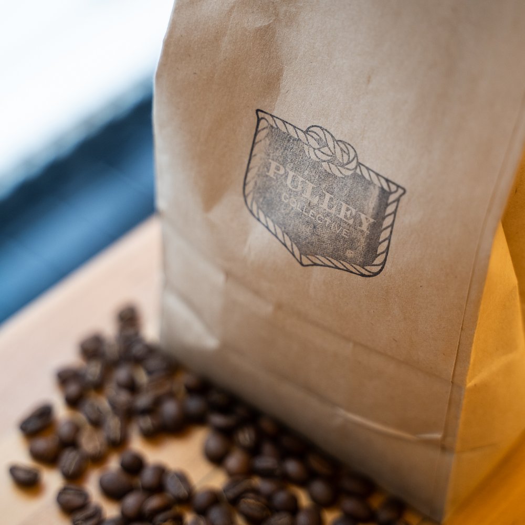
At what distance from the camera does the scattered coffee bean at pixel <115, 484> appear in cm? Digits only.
28.9
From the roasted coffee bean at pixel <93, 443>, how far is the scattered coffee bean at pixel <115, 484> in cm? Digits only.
1.8
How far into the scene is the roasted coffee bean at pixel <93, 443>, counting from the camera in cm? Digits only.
30.2
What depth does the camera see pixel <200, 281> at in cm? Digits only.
29.3
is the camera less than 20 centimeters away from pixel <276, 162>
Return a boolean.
False
